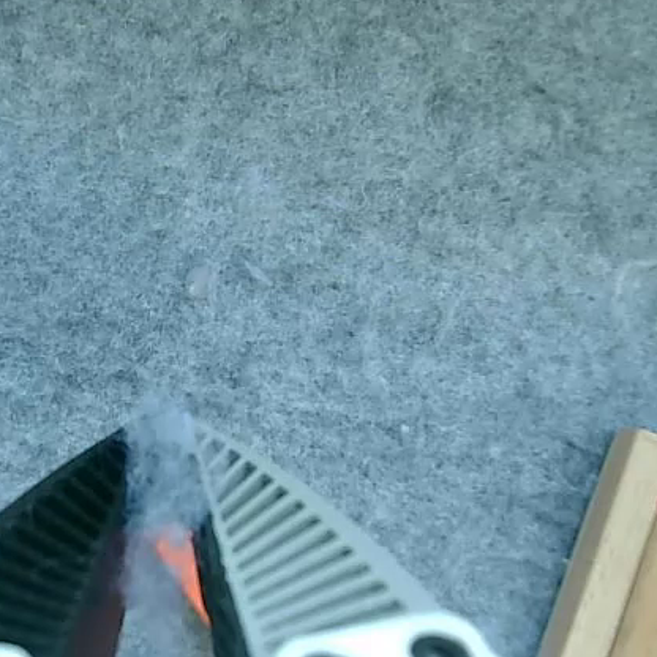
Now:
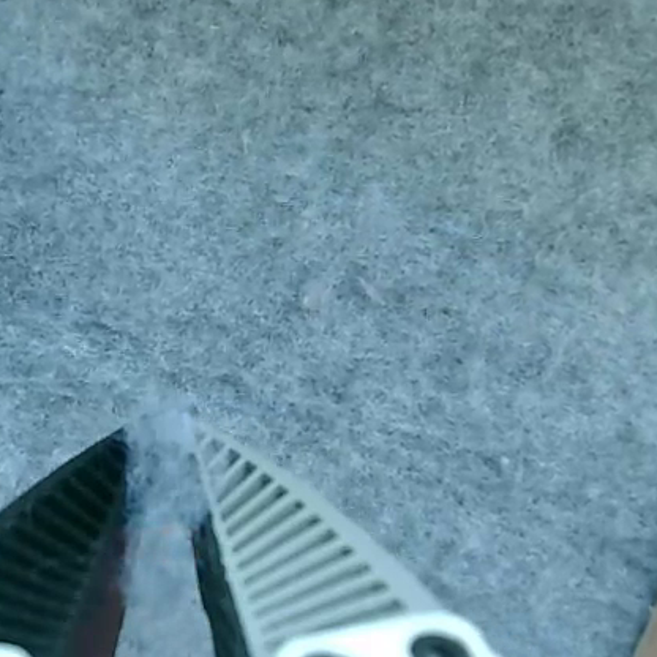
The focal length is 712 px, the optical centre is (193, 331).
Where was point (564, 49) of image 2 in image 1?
[431, 14]
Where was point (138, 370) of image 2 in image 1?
[33, 375]
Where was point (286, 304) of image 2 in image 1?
[175, 294]
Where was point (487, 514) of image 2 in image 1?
[393, 483]
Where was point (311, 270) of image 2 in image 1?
[197, 259]
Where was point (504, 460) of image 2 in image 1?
[404, 428]
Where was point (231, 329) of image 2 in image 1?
[121, 325]
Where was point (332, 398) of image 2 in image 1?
[228, 384]
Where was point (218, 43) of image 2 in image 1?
[86, 41]
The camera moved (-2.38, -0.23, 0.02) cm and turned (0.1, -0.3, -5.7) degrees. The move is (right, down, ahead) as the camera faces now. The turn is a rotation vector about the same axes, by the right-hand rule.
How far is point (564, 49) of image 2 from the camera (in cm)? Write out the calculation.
In image 1: (431, 14)
Lens distortion: small
Without the rotation = (431, 14) rotated by (-0.1, 0.3, 5.7) degrees = (465, 40)
Disparity in x = 465 − 564 = -99 px
Pixels from centre = 465 − 193 = 272 px
Depth = (focal length × move right − pixels from centre × move ahead) / disparity = (712 × (-2.38) − 272 × 0.02) / (-99) = (-1694.56 − 5.44) / (-99) = -1700 / (-99) = 17.2 cm
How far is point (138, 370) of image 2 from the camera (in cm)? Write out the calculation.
In image 1: (33, 375)
Lens distortion: small
Without the rotation = (33, 375) rotated by (-0.1, 0.3, 5.7) degrees = (33, 360)
Disparity in x = 33 − 138 = -105 px
Pixels from centre = 33 − 193 = -160 px
Depth = (focal length × move right − pixels from centre × move ahead) / disparity = (712 × (-2.38) − (-160) × 0.02) / (-105) = (-1694.56 − (-3.2)) / (-105) = -1691.36 / (-105) = 16.1 cm
